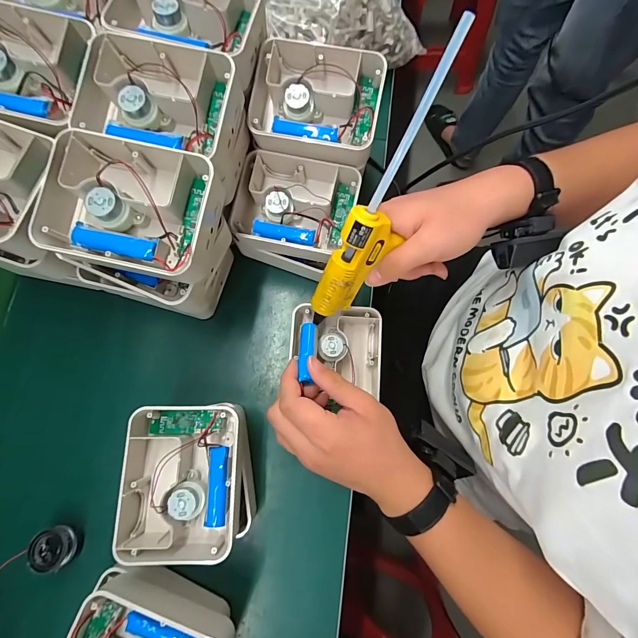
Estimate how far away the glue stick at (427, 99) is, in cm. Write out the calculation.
Edges: (471, 11), (370, 213)
Actual size: about 16.4 cm
Size in pixels = sqrt((471 - 370)^2 + (213 - 11)^2) = 226 px
Focal length: about 340 px
Distance = focal length * actual size / size in pixels = 340 * 16.4 / 226 = 24.7 cm
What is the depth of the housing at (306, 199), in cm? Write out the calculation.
Edges: (240, 180), (356, 202)
Actual size: about 13.0 cm
Size in pixels = sqrt((356 - 240)^2 + (202 - 180)^2) = 118 px
Distance = focal length * actual size / size in pixels = 340 * 13.0 / 118 = 37.5 cm
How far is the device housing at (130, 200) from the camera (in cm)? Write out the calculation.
Edges: (42, 185), (228, 231)
Actual size: about 15.7 cm
Size in pixels = sqrt((228 - 42)^2 + (231 - 185)^2) = 192 px
Distance = focal length * actual size / size in pixels = 340 * 15.7 / 192 = 27.8 cm
